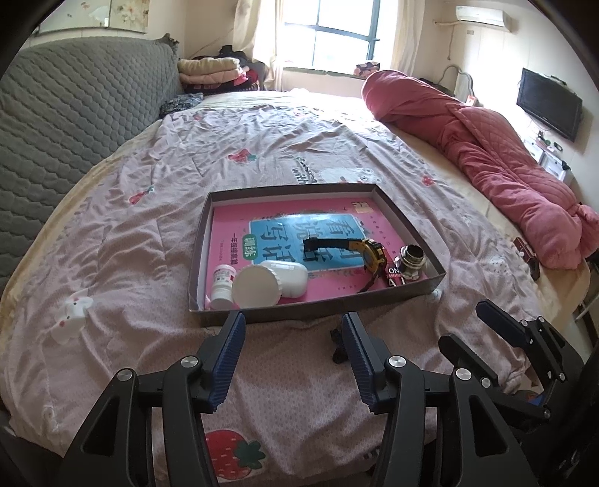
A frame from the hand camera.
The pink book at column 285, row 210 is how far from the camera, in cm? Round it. The camera is 37 cm from the pink book at column 285, row 210.
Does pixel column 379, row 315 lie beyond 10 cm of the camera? yes
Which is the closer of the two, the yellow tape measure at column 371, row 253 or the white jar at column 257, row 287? It's the white jar.
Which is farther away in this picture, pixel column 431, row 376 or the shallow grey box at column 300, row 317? Probably the shallow grey box at column 300, row 317.
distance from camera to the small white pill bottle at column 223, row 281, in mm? 233 mm or so.
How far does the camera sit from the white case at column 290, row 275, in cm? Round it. That's 25 cm.
